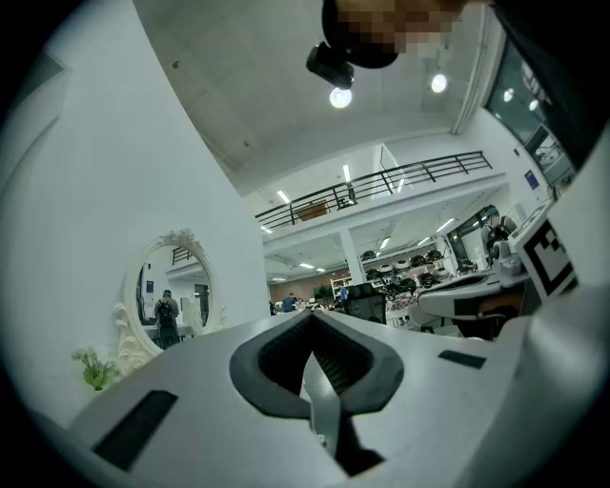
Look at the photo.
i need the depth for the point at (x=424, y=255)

approx. 2.62 metres

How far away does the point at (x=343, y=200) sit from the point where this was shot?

approx. 3.51 metres

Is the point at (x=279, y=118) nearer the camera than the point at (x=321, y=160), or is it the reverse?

the point at (x=279, y=118)

